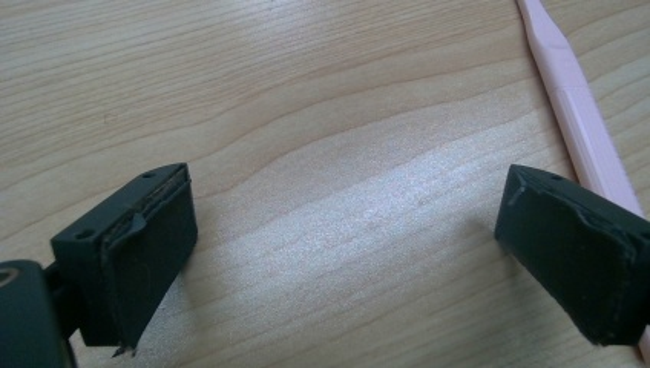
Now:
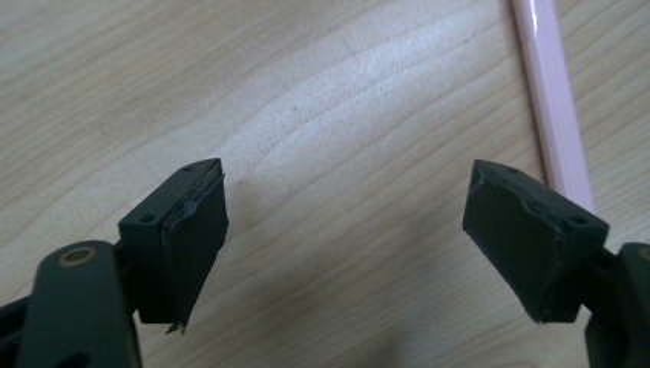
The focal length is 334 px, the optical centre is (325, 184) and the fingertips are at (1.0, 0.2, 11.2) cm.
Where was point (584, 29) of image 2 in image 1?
[616, 95]
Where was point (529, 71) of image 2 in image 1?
[561, 122]
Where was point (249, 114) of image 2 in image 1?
[255, 125]
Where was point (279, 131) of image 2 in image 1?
[284, 144]
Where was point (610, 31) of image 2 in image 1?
[646, 99]
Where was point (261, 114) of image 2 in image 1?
[268, 127]
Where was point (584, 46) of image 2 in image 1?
[619, 110]
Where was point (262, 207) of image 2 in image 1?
[251, 218]
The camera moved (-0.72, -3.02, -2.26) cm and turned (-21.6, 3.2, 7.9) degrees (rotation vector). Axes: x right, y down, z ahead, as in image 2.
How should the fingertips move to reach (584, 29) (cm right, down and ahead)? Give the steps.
Match in image 1: (616, 95)
Lens distortion: small
With the camera's turn undone = (616, 95) rotated by (21.6, -3.2, -7.9) degrees = (618, -103)
Disparity in y = -103 - 29 = -132 px
Pixels from centre = -103 - 184 = -287 px
Depth = (focal length · move down - pixels from centre · move ahead) / disparity = (334 · (-3.02) - (-287) · (-2.26)) / (-132) = (-1008.68 - 648.62) / (-132) = -1657.3 / (-132) = 12.6 cm
Right of the camera = (x - centre x) · depth / focal length = (584 - 325) · 12.6 / 334 = 9.8 cm
Down from the camera = (y - centre y) · depth / focal length = (29 - 184) · 12.6 / 334 = -5.8 cm
Offset = (right, down, depth) - fingertips = (9.8, -5.8, 12.6) - (1.0, 0.2, 11.2) = (8.8, -6.0, 1.4) cm
Between the fingers? no
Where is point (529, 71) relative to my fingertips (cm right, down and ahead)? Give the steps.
Match in image 1: (561, 122)
Lens distortion: small
With the camera's turn undone = (561, 122) rotated by (21.6, -3.2, -7.9) degrees = (551, -57)
Disparity in y = -57 - 71 = -128 px
Pixels from centre = -57 - 184 = -241 px
Depth = (focal length · move down - pixels from centre · move ahead) / disparity = (334 · (-3.02) - (-241) · (-2.26)) / (-128) = (-1008.68 - 544.66) / (-128) = -1553.34 / (-128) = 12.1 cm
Right of the camera ≈ 7.5 cm
Down from the camera ≈ -4.2 cm
Offset = (right, down, depth) - fingertips = (7.5, -4.2, 12.1) - (1.0, 0.2, 11.2) = (6.5, -4.4, 0.9) cm
Between the fingers? no
